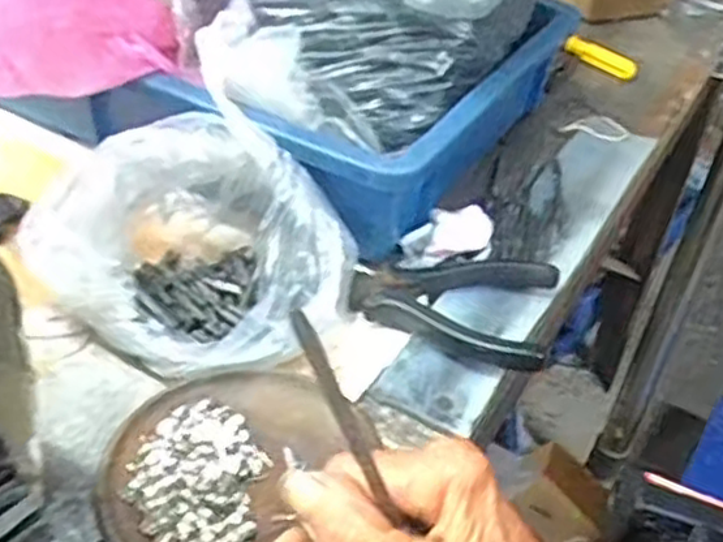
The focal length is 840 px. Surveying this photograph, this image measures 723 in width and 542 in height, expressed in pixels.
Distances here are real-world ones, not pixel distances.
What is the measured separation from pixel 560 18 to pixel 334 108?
237mm

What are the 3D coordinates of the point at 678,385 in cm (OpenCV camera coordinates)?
(51.1, 18.4, 133.8)

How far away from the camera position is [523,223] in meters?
0.504

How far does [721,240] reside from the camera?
5.309 feet

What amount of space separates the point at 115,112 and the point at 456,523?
35.1 cm

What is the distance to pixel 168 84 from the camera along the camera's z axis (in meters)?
0.468

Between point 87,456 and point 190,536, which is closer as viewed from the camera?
point 190,536

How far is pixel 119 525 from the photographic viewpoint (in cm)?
32.1

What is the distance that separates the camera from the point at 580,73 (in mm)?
692

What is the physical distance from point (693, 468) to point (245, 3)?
0.859 metres

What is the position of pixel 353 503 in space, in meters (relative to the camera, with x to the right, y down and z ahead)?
(-0.002, 0.071, 0.257)

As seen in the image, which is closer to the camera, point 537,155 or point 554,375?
point 537,155

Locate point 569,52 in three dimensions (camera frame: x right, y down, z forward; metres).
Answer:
(0.178, -0.186, 0.712)

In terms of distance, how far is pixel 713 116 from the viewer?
5.385 ft

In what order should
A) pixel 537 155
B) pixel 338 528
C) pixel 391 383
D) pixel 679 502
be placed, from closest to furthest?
pixel 338 528 < pixel 679 502 < pixel 391 383 < pixel 537 155

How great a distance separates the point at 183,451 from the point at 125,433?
0.083 feet

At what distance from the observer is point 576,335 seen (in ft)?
4.335

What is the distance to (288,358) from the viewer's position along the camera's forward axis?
15.66 inches

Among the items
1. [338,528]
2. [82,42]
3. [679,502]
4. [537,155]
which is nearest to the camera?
[338,528]

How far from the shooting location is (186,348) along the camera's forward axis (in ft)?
1.292

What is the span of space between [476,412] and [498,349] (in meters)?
0.032

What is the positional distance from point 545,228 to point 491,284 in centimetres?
7.1

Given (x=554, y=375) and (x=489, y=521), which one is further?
(x=554, y=375)
